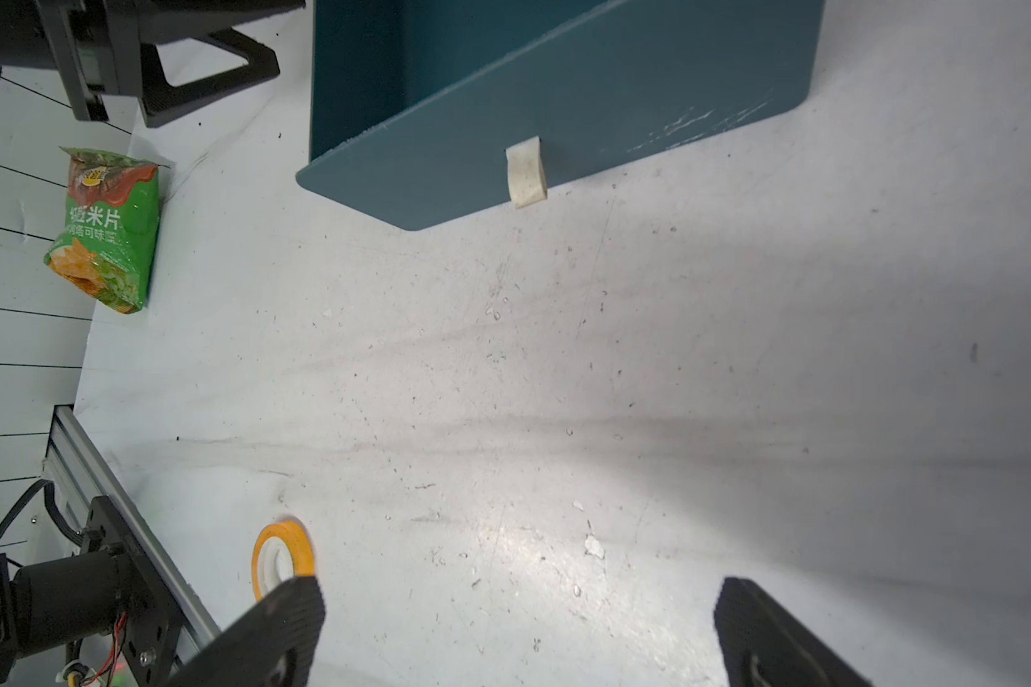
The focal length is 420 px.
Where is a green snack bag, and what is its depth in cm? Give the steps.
Location: (101, 253)
Opposite edges: (66, 224), (155, 238)
Apparent size = √((155 − 66)² + (238 − 224)²) = 90 px
True size ≈ 8.5 cm
Depth = focal length × true size / apparent size = 420 × 8.5 / 90 = 39.7 cm
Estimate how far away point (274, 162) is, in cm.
31.9
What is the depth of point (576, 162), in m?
0.173
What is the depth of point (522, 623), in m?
0.180
